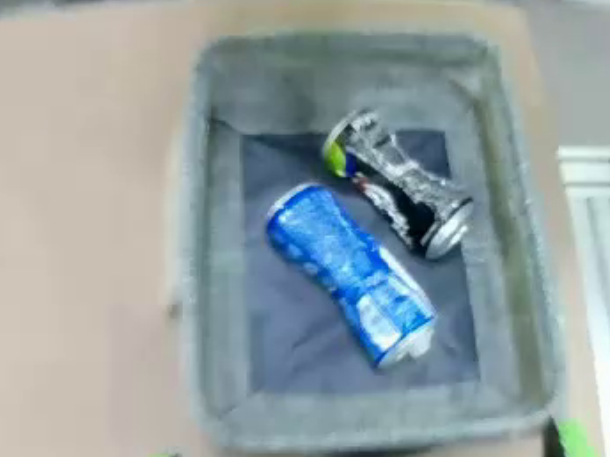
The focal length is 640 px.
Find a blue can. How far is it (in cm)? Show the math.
Location: (350, 273)
Edge pixels: (284, 193), (421, 354)
Apparent size = sqrt((421 - 284)^2 + (354 - 193)^2) = 211 px
Actual size: about 14.0 cm
Depth = focal length * actual size / apparent size = 640 * 14.0 / 211 = 42.5 cm
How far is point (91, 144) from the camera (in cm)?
49.2
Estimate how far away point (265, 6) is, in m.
0.54
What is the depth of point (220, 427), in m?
0.35
